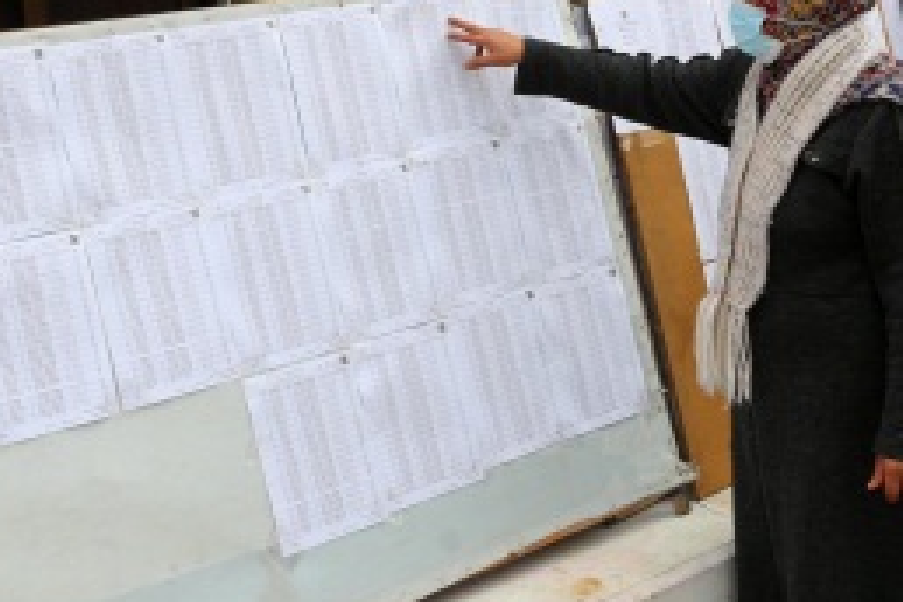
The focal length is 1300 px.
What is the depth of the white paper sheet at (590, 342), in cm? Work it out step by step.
Edge pixels: (573, 278), (607, 426)
Real size ≈ 35.4 cm
Size in pixels = √((607 - 573)² + (426 - 278)²) = 152 px
Depth = focal length · real size / size in pixels = 1300 · 35.4 / 152 = 302.8 cm
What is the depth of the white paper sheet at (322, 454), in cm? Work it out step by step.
Edge pixels: (295, 364), (335, 540)
Real size ≈ 35.9 cm
Size in pixels = √((335 - 295)² + (540 - 364)²) = 180 px
Depth = focal length · real size / size in pixels = 1300 · 35.9 / 180 = 259.3 cm
